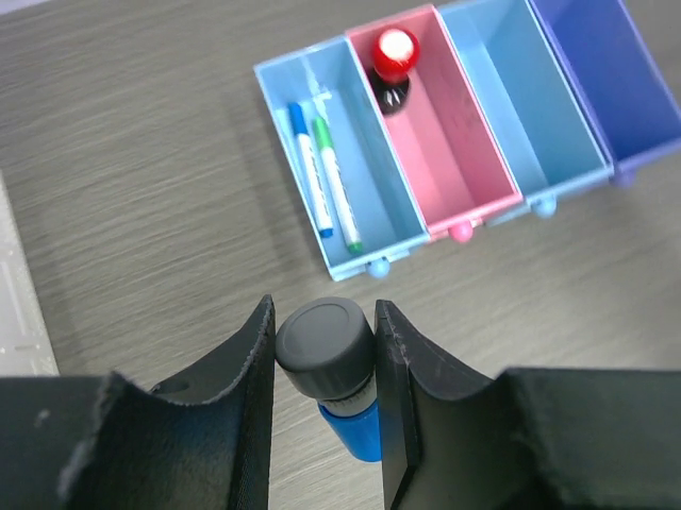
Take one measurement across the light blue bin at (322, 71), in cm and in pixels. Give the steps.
Real size ≈ 18.1 cm
Edge pixels: (303, 49), (386, 273)
Size in pixels = sqrt((386 - 303)^2 + (273 - 49)^2) = 239 px
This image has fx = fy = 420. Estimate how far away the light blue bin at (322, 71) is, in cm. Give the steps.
Distance from the camera = focal length * real size / size in pixels = 420 * 18.1 / 239 = 31.8 cm
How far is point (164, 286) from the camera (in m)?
0.35
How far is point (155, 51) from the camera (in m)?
0.39
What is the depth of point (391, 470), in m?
0.10
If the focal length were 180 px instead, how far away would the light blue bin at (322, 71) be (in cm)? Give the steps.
Distance from the camera = focal length * real size / size in pixels = 180 * 18.1 / 239 = 13.6 cm
